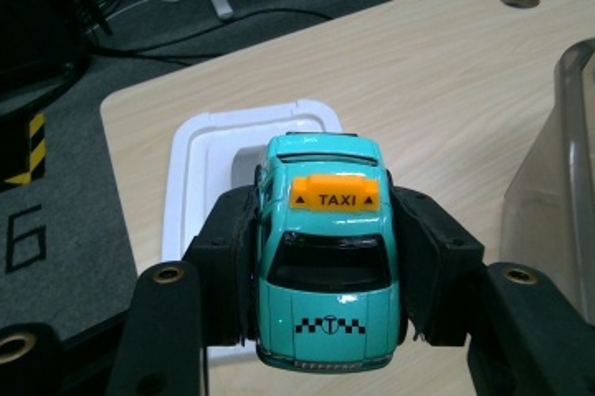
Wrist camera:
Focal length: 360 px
Let me know the length of the teal toy taxi. No need to be exact. Don't use digits.
Seven centimetres.

I'd like the distance from the camera to the teal toy taxi. No need to be exact. Don't use digits.
Nine centimetres.

need width of the teal toy taxi
No need to be exact. Don't use digits.
Three centimetres.

